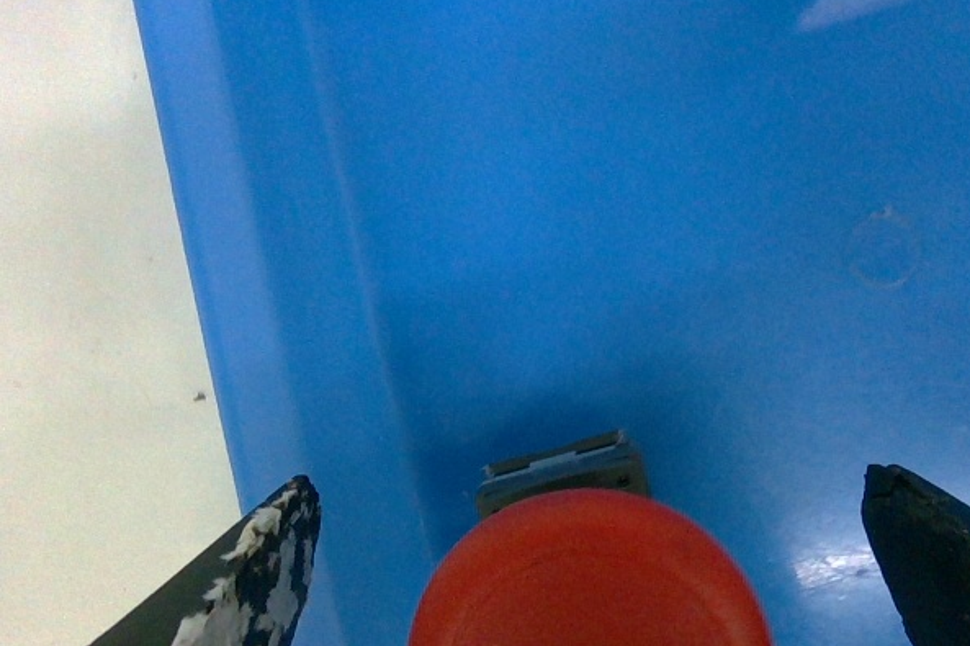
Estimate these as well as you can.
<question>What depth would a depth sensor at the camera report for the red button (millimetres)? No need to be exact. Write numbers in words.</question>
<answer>seventy-one millimetres</answer>
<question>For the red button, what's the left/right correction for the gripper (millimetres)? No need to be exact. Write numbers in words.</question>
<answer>left three millimetres</answer>
